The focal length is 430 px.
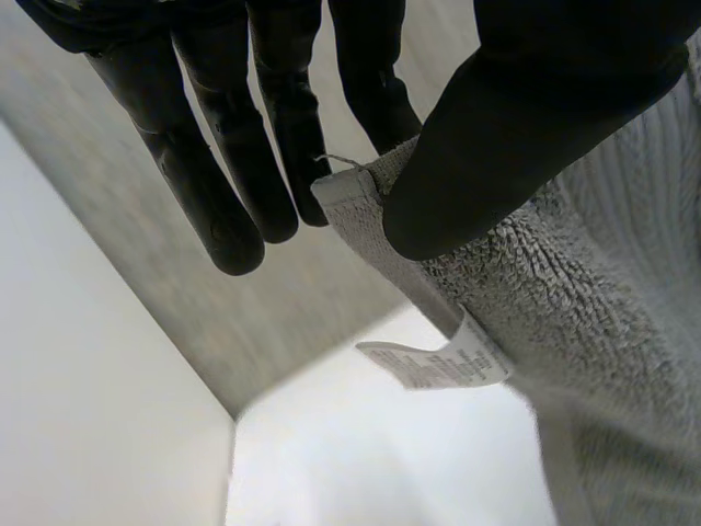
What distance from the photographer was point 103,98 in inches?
23.65

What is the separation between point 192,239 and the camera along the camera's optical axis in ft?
2.227

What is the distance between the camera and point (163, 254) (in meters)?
0.681

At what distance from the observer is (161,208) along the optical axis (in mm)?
659

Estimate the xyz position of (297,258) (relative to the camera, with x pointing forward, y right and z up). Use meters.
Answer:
(0.718, -0.090, 0.014)

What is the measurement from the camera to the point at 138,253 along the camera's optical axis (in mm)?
674

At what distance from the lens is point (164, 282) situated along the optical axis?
0.695 m

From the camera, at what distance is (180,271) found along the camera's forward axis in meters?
0.693

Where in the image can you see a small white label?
(437, 363)

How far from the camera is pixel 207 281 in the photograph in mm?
706
